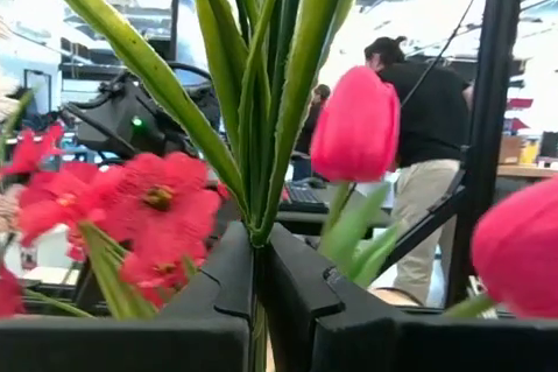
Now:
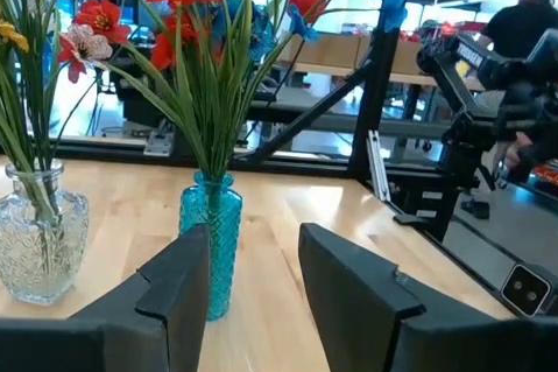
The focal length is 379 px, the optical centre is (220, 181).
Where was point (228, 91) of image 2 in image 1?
moved
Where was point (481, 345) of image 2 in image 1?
on the gripper
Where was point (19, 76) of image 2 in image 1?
out of view
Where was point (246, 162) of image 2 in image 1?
hidden
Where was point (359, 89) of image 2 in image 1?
[452, 220]
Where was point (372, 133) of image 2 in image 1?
[474, 281]
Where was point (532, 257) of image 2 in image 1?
out of view
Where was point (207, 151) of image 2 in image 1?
moved
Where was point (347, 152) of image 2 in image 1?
[437, 297]
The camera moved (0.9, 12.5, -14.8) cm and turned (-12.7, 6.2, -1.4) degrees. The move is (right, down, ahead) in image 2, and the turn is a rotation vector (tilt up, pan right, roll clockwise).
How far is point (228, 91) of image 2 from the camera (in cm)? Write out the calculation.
Match in image 1: it moved, so can't triangulate
Estimated depth ≈ 27.6 cm
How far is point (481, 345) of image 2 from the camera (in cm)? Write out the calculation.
Match in image 1: it moves with the camera, so can't triangulate
Estimated depth ≈ 4.2 cm
